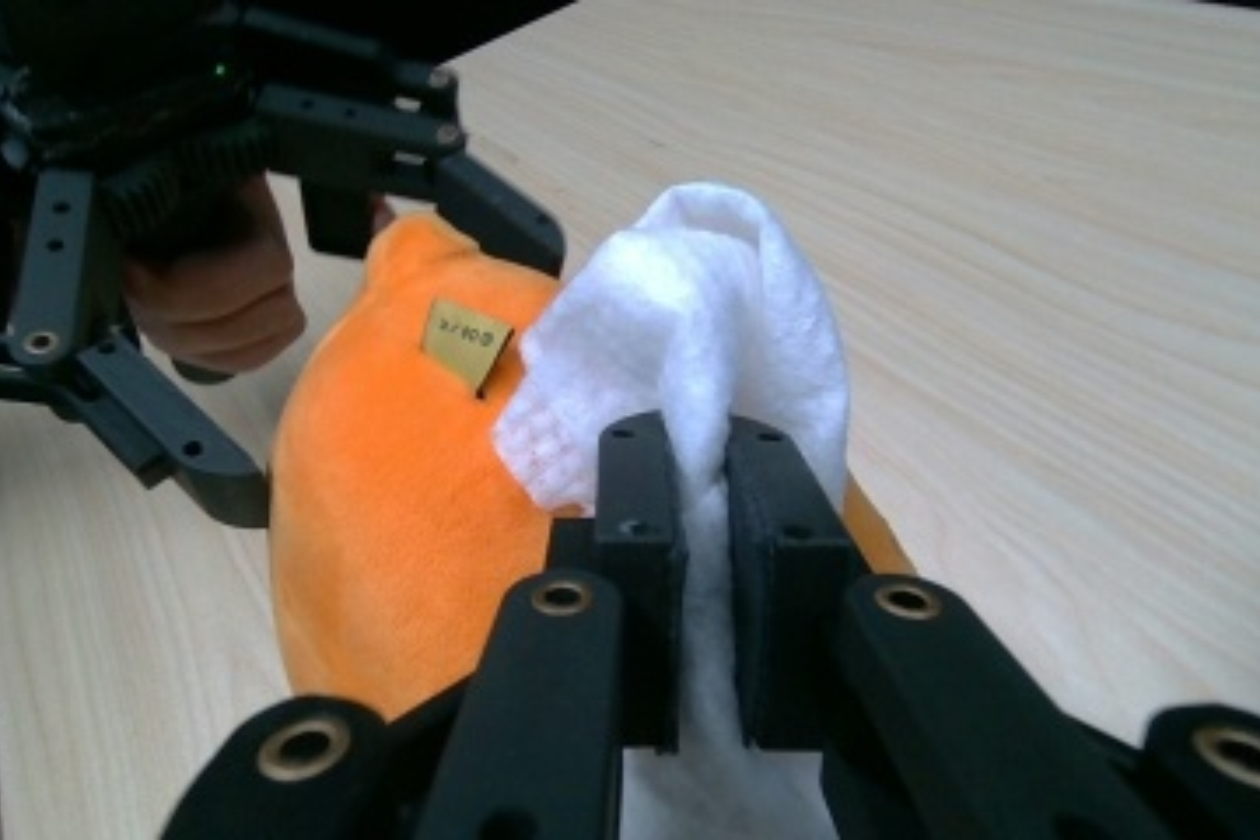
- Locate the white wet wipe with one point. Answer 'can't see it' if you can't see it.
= (694, 348)
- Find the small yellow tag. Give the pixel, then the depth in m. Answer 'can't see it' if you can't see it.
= (467, 344), 0.125 metres
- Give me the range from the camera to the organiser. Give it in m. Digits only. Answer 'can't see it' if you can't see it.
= can't see it
